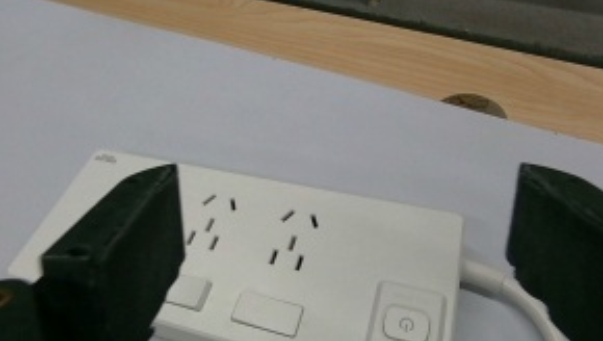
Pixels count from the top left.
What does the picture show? A white power strip with a cord lies on a pale surface with a wood-grain area behind it, seen between two dark gripper fingers.
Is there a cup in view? No, there is no cup in view.
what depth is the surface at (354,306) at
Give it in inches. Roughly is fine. 8 in.
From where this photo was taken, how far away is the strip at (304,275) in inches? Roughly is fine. 8 in.
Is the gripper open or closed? The gripper is open, with its fingers spread apart.
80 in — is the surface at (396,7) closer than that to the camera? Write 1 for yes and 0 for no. 1
